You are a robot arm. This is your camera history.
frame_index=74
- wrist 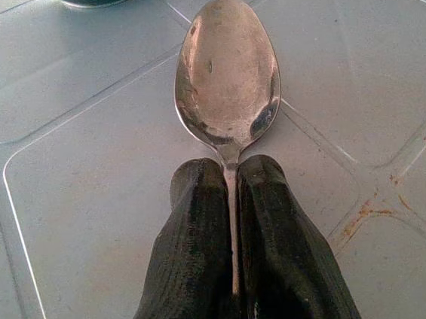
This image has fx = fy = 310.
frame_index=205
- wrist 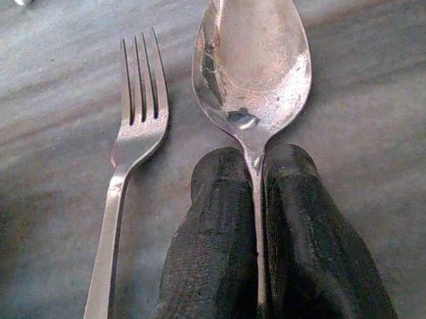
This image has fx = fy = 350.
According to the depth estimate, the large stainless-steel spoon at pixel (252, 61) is 118mm from the camera.
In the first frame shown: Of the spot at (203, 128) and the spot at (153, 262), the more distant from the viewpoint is the spot at (203, 128).
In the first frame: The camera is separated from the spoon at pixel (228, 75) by 120mm.
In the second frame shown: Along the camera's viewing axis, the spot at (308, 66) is 114mm out.
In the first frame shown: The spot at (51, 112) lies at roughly 125mm from the camera.
